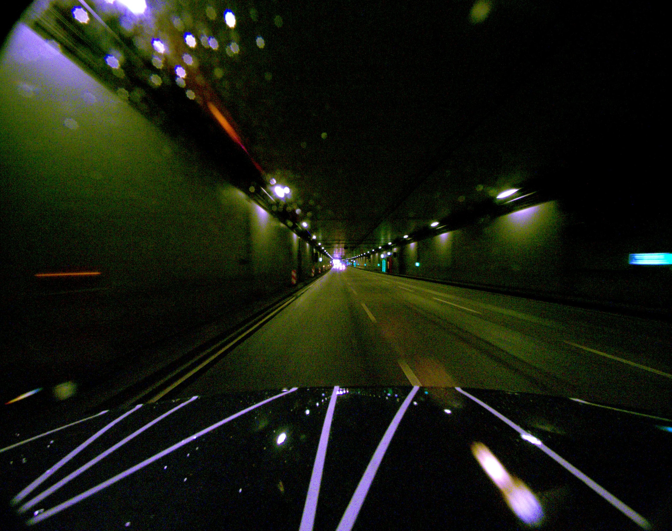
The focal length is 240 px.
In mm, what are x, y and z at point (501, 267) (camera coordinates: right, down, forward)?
(9013, -48, 12943)

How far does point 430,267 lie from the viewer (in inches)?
906

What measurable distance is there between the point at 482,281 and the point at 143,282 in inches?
637

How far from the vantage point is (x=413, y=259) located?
28.2 m

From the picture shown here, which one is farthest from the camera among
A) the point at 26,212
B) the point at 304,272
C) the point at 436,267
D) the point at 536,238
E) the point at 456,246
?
the point at 304,272

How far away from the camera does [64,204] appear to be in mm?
3045

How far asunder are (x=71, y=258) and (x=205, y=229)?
3.31 m

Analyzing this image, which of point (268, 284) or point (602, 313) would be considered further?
point (268, 284)

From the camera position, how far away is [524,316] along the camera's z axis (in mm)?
7822

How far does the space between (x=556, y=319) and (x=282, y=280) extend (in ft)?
41.9

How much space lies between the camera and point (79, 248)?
127 inches

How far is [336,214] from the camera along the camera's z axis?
16.0m

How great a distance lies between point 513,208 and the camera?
12.1m

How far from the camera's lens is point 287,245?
16233 mm

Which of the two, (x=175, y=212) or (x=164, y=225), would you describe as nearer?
(x=164, y=225)

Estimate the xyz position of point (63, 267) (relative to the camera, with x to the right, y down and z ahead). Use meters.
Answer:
(-3.51, 0.00, 3.03)

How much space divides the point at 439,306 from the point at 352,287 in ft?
32.2

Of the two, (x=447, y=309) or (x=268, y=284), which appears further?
(x=268, y=284)

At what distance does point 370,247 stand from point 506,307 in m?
32.2

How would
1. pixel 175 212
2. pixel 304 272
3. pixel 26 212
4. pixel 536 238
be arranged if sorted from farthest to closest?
pixel 304 272 → pixel 536 238 → pixel 175 212 → pixel 26 212

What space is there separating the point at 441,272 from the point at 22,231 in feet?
71.7

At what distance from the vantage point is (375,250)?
166 ft

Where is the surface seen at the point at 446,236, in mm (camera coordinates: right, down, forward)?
(9088, -2686, 19740)
